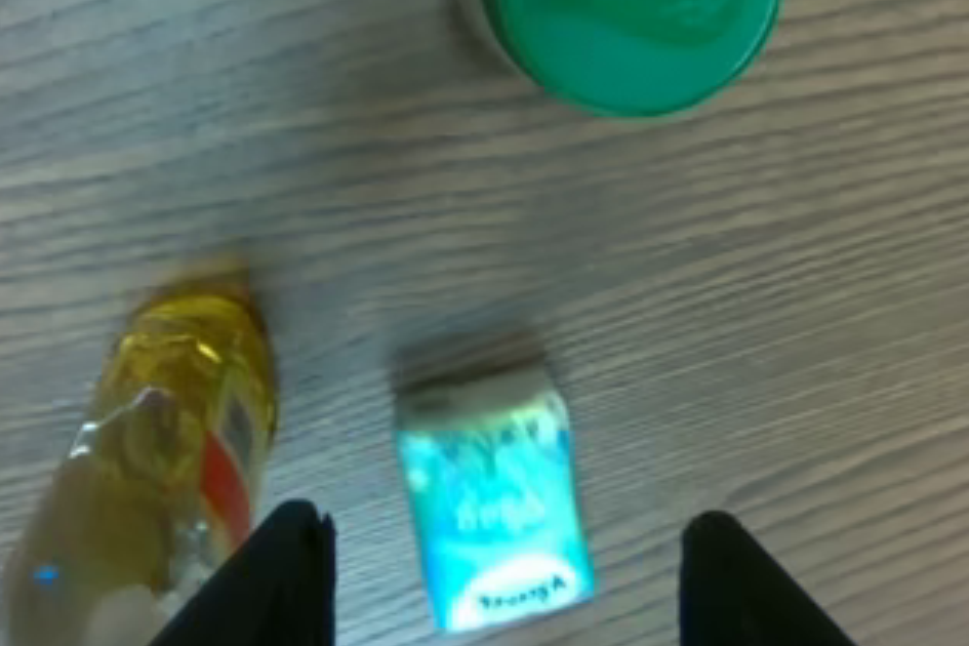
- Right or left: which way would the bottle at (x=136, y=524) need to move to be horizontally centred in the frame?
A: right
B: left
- A
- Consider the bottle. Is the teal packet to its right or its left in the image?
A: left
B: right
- B
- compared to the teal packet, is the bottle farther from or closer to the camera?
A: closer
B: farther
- A
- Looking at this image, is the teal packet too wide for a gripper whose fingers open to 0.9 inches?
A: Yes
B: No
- A
